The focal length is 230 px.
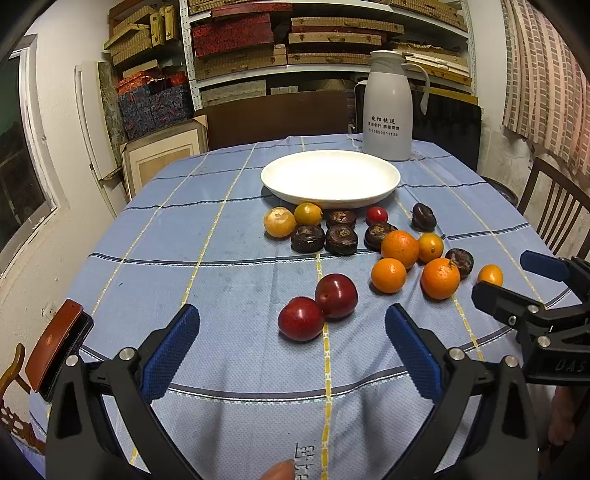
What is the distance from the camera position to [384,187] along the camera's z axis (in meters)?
0.378

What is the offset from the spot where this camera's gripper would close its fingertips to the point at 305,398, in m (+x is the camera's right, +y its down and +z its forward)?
(0.011, 0.086, 0.016)

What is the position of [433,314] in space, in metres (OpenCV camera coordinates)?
(0.143, 0.072, 0.190)

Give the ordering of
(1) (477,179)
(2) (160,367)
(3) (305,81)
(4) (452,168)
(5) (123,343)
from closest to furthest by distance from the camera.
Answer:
(2) (160,367)
(5) (123,343)
(1) (477,179)
(4) (452,168)
(3) (305,81)

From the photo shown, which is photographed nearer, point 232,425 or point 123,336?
point 232,425

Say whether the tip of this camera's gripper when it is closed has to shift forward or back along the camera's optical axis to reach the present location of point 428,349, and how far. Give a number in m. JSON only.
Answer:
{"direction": "back", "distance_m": 0.063}

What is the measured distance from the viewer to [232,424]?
131mm

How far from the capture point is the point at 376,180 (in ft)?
1.349

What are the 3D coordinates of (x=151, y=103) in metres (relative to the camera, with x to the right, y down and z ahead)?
(-0.914, -0.913, 1.061)

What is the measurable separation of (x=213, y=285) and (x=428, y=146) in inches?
28.76

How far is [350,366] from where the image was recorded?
0.165 m

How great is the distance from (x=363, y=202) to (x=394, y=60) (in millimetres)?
412

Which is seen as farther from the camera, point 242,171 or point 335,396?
point 242,171

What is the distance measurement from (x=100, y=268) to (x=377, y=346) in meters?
0.422

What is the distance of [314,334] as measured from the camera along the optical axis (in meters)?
0.178

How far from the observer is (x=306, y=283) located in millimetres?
245

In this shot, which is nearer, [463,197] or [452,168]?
[463,197]

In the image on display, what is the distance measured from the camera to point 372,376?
0.503 ft

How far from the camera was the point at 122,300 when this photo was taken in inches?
9.38

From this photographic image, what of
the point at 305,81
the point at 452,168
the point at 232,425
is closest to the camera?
the point at 232,425

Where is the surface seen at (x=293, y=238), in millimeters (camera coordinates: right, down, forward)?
(2, -6, 280)

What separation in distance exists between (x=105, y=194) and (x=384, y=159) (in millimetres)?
1520

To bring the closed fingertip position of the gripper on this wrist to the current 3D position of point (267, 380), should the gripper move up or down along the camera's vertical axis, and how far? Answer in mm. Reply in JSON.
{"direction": "down", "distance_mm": 78}

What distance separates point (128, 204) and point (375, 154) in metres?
0.645

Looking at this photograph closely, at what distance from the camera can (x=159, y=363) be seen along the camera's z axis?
6.5 centimetres

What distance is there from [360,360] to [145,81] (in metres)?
1.770

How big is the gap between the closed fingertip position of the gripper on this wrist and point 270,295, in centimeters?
10.9
